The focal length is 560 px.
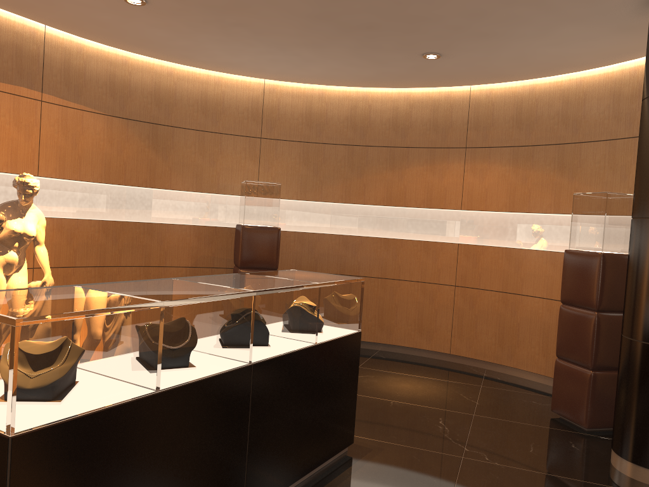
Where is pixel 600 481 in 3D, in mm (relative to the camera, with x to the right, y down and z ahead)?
(1835, 1582, 3736)

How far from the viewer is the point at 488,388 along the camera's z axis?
580 centimetres

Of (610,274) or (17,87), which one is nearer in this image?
(610,274)

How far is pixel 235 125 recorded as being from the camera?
6.99m

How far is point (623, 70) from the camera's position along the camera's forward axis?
5.47m

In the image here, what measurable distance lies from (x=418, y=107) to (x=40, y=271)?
468 centimetres

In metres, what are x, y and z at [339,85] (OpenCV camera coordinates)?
(0.19, -1.97, 7.02)

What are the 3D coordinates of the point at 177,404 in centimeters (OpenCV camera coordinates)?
(-63, 69, 240)

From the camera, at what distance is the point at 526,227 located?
20.6ft

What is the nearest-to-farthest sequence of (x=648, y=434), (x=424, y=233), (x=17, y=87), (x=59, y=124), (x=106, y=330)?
(x=106, y=330) < (x=648, y=434) < (x=17, y=87) < (x=59, y=124) < (x=424, y=233)

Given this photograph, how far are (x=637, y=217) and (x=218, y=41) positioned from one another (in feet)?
13.3

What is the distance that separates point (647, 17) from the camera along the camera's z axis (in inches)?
168

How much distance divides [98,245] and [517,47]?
4746 mm

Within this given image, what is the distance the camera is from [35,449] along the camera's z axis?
1846 mm

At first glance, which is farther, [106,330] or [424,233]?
[424,233]

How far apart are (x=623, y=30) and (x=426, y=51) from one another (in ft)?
5.56

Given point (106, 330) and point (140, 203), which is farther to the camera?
point (140, 203)

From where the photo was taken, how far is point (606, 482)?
372 cm

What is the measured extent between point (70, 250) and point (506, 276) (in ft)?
15.8

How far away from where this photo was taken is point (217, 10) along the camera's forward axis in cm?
474

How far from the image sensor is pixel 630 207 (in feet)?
15.3

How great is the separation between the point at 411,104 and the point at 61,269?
4.48 m

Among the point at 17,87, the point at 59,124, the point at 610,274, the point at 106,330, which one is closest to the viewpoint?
the point at 106,330
